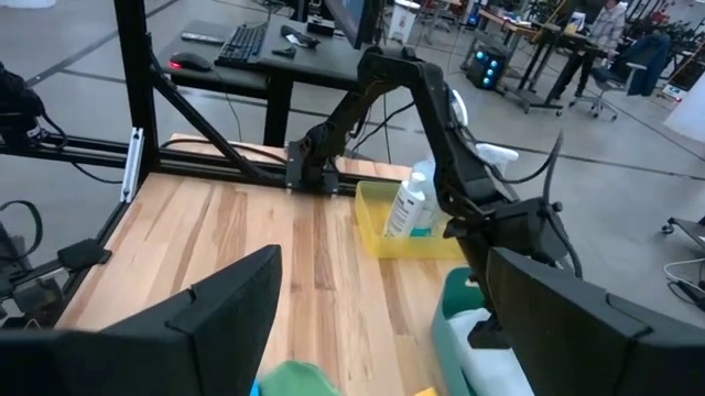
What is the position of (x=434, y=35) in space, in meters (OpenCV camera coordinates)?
(1.488, -3.005, 6.494)

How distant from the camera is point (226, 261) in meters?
0.648

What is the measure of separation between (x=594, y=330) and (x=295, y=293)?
59.8 cm

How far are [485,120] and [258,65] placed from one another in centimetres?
371.9

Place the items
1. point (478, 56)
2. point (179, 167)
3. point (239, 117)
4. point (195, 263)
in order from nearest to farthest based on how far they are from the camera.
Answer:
point (195, 263), point (179, 167), point (239, 117), point (478, 56)

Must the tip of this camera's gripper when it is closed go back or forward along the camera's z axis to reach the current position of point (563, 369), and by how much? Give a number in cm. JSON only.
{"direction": "back", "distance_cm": 3.5}

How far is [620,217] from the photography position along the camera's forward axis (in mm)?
3139

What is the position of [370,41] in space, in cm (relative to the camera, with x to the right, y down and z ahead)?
(4.9, -43.6, 97.6)

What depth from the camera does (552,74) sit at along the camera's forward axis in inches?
229.44

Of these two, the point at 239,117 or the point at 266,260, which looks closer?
the point at 266,260

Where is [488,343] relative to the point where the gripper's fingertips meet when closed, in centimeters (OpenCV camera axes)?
(15.6, 15.8, 32.9)

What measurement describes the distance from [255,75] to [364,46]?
0.523 m

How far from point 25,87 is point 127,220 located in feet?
1.107

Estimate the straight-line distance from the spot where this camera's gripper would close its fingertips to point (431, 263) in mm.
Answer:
688

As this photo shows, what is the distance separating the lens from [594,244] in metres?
2.689

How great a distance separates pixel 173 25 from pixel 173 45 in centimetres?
315.3

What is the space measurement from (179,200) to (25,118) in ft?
1.099

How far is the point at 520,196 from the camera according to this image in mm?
3055

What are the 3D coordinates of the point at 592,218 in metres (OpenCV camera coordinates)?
(2.024, 0.152, 3.006)

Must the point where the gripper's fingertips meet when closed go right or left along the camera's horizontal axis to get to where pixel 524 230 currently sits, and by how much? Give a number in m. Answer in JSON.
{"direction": "right", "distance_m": 0.190}

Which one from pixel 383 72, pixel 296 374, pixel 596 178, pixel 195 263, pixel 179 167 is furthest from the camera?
pixel 596 178

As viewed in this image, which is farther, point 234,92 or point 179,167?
point 234,92

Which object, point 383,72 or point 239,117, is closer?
point 383,72

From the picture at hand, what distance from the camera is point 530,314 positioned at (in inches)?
3.33

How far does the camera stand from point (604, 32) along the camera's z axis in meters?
4.556

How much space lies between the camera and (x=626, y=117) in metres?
5.900

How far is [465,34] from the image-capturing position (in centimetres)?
638.5
